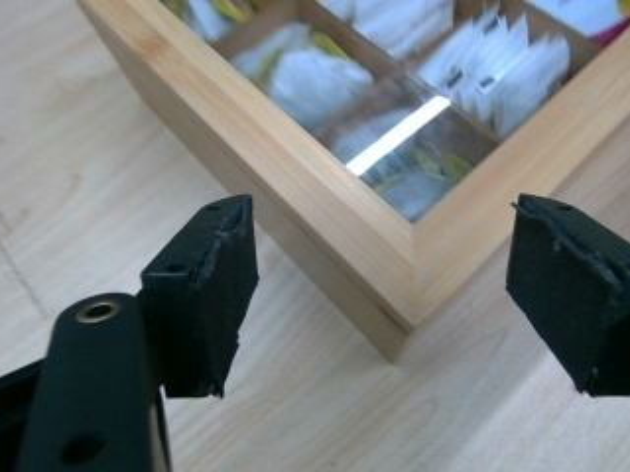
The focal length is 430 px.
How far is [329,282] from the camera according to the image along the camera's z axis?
0.604 feet

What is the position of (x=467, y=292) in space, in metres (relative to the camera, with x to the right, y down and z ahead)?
(0.077, 0.028, 0.210)

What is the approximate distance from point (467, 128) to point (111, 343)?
0.146 m

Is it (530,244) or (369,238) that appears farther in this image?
(369,238)

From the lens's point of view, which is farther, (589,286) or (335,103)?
(335,103)

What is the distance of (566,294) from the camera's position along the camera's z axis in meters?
0.080

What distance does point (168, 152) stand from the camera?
266 millimetres

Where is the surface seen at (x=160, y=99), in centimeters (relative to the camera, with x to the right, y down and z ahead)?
(-7.6, -6.8, 21.9)

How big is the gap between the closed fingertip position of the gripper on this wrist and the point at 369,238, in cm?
2.7

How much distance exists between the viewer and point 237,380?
0.206m

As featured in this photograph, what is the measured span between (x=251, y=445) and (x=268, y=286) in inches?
2.93

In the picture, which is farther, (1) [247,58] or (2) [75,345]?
(1) [247,58]

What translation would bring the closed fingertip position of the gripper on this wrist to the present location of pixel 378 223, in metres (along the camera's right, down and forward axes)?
(0.001, -0.006, 0.028)

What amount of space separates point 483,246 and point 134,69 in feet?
0.615

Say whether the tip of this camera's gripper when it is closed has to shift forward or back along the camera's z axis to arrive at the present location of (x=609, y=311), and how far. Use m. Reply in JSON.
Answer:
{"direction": "back", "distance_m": 0.042}

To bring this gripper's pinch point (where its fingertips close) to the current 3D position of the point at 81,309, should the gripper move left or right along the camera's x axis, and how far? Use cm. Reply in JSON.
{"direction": "left", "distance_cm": 6.0}

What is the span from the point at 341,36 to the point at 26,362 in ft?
0.715

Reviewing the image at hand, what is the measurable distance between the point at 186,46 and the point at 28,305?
158 millimetres

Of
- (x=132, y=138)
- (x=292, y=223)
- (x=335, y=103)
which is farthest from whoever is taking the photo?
(x=132, y=138)

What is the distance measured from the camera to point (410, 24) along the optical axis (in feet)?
0.647

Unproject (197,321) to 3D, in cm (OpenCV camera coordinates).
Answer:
(-2.0, 1.5, 7.6)

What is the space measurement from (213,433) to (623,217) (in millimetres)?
236

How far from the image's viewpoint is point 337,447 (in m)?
0.189

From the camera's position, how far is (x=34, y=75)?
11.93 inches

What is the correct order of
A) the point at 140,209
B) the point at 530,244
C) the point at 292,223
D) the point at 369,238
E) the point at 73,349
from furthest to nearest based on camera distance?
1. the point at 140,209
2. the point at 292,223
3. the point at 369,238
4. the point at 530,244
5. the point at 73,349

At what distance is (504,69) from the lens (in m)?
0.179

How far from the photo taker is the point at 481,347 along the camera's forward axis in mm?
199
